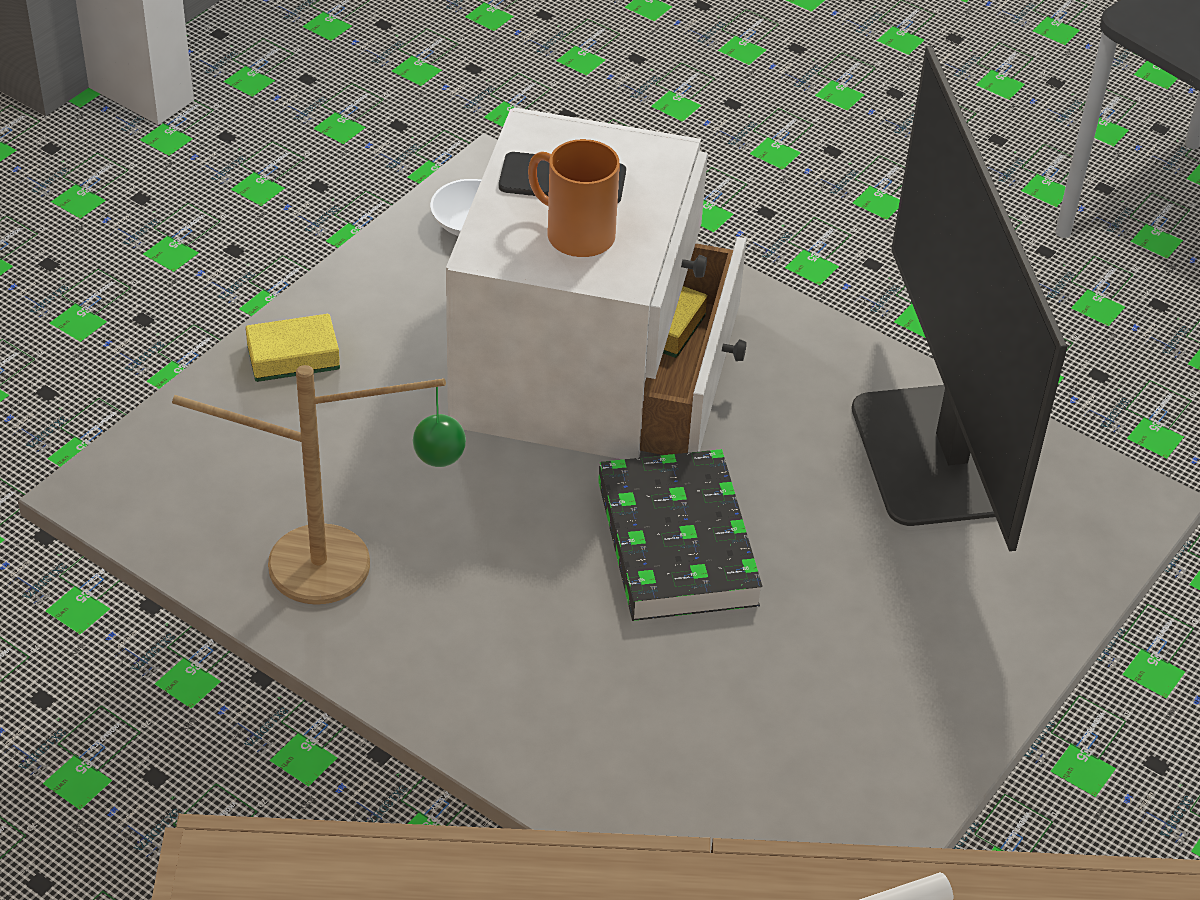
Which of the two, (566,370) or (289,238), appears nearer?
(566,370)

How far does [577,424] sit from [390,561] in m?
0.286

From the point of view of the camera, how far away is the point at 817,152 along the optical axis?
4.244 m

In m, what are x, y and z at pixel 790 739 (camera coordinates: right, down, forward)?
(0.207, 0.315, 2.528)

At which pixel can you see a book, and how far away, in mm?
[678,535], 2681 mm

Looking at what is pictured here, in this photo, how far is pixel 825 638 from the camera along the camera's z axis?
8.623 ft

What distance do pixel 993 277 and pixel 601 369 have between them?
470 mm

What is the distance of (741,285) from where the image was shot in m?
2.970

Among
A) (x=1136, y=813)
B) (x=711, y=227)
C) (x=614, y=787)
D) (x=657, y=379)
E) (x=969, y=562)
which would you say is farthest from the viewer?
(x=711, y=227)

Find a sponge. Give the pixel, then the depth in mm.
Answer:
(292, 346), 2873 mm

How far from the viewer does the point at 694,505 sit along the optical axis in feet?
8.905

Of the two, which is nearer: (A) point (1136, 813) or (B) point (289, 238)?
(A) point (1136, 813)

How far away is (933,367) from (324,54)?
72.68 inches

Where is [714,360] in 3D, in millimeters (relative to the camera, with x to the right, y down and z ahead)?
(137, -107, 2778)

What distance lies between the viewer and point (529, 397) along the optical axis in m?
2.769

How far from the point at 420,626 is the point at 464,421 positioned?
1.028 ft

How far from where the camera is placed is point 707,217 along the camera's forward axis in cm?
410.7

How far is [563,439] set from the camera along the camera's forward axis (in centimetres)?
280.8

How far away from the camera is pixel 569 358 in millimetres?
2708
